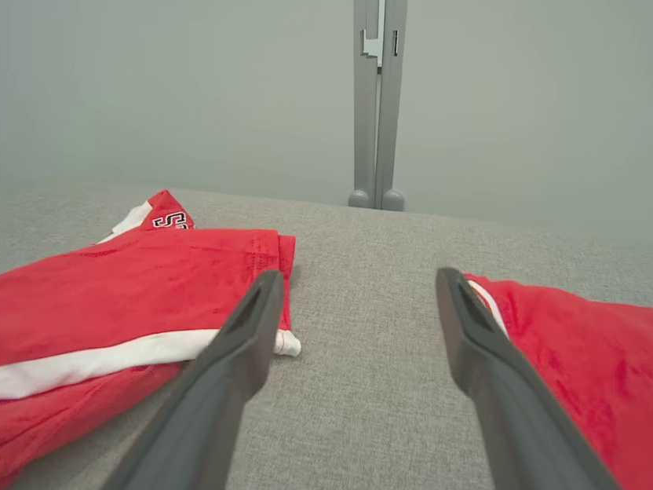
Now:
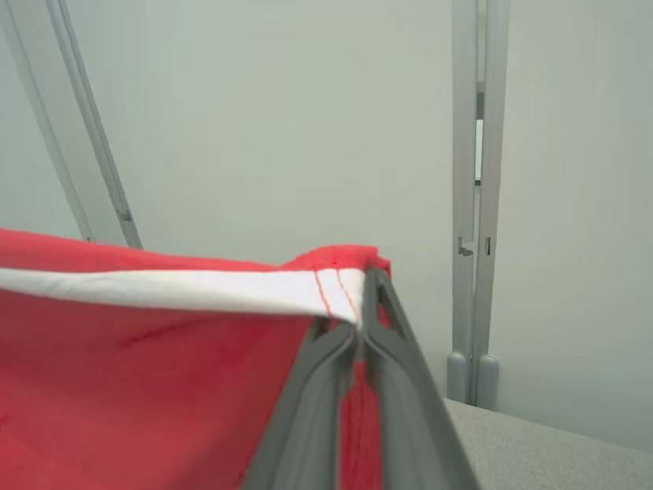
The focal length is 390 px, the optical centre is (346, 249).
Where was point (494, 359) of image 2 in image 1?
[399, 194]
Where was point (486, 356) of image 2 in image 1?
[390, 192]
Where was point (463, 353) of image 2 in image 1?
[366, 191]
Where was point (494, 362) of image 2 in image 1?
[399, 197]
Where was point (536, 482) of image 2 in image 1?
[478, 252]
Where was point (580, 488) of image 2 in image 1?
[523, 251]
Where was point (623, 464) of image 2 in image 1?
[557, 230]
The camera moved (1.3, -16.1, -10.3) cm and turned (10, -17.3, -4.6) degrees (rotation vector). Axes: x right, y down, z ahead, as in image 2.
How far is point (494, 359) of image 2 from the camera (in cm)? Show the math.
Same point in image 1: (399, 194)
Lens distortion: small
Without the rotation = (399, 194) rotated by (-10, 17.3, 4.6) degrees = (529, 271)
Disparity in y = 271 - 359 = -88 px
Pixels from centre = 271 - 249 = 22 px
Depth = (focal length * move down - pixels from centre * move ahead) / disparity = (390 * (-16.1) - 22 * (-10.3)) / (-88) = (-6279 - (-226.6)) / (-88) = -6052.4 / (-88) = 68.8 cm
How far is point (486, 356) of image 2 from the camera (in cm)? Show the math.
Same point in image 1: (390, 192)
Lens distortion: small
Without the rotation = (390, 192) rotated by (-10, 17.3, 4.6) degrees = (519, 268)
Disparity in y = 268 - 356 = -88 px
Pixels from centre = 268 - 249 = 19 px
Depth = (focal length * move down - pixels from centre * move ahead) / disparity = (390 * (-16.1) - 19 * (-10.3)) / (-88) = (-6279 - (-195.7)) / (-88) = -6083.3 / (-88) = 69.1 cm
